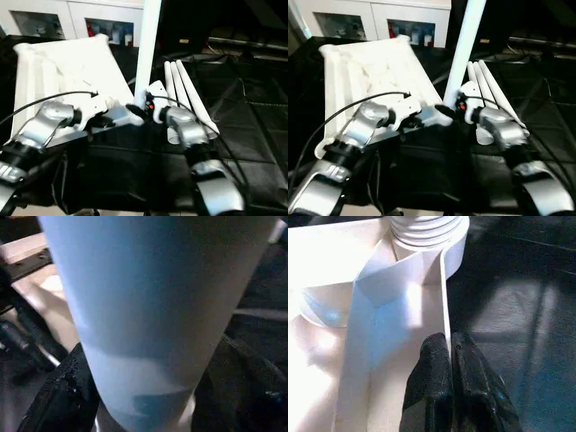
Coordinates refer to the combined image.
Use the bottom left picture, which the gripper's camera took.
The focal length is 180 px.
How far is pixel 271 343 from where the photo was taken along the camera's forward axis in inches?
9.66

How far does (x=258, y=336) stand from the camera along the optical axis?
0.835 feet

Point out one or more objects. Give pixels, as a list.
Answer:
- upright leg [153,306]

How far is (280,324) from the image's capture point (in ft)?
0.901
